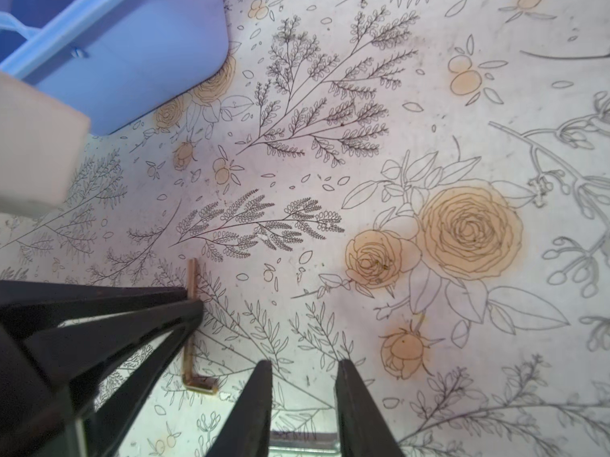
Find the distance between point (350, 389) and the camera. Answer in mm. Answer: Point (350, 389) is at a depth of 78 millimetres.
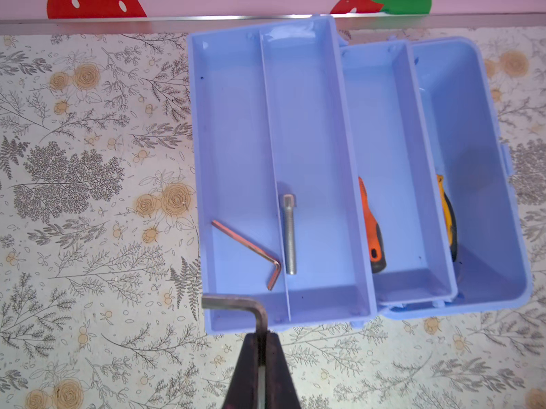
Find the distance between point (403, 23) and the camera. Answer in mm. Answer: Point (403, 23) is at a depth of 359 millimetres.
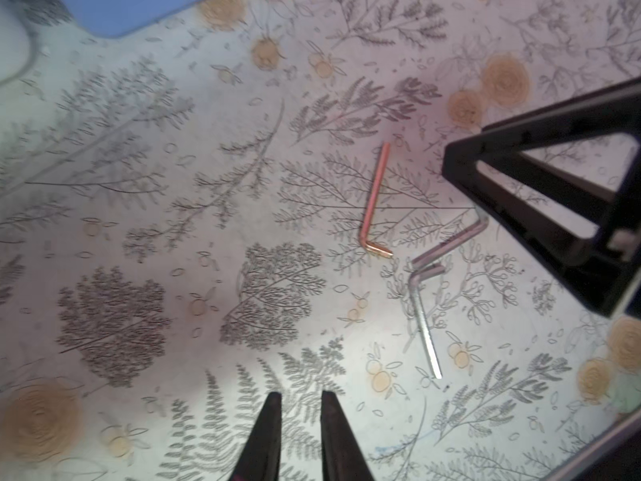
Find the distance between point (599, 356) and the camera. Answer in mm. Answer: Point (599, 356) is at a depth of 205 millimetres.
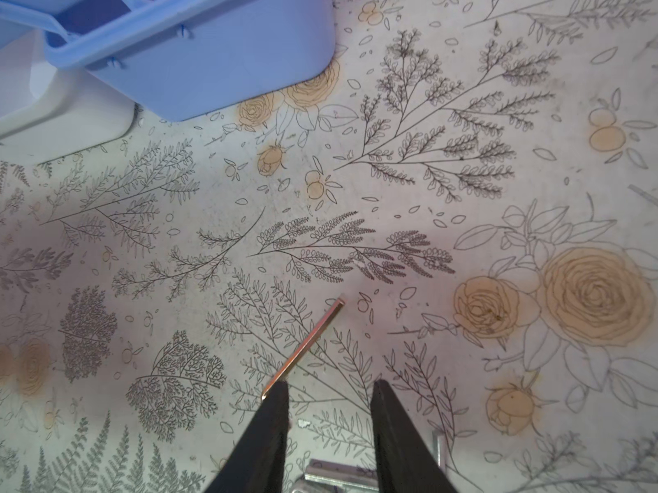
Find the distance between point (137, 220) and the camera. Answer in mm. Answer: Point (137, 220) is at a depth of 205 millimetres.
